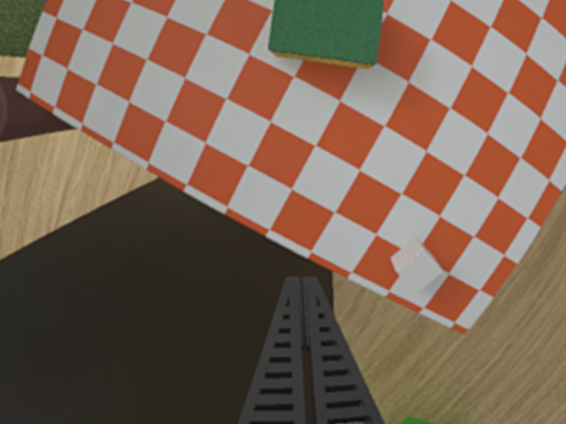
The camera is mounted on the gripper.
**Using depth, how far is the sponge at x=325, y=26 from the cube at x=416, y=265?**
0.226 metres

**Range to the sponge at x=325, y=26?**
0.261 metres

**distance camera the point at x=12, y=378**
0.340 metres

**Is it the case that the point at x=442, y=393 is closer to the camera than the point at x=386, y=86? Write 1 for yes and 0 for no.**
0

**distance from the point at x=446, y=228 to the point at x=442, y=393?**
1.509 metres

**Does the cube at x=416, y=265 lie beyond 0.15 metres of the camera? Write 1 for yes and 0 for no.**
1

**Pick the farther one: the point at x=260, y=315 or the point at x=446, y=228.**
the point at x=260, y=315

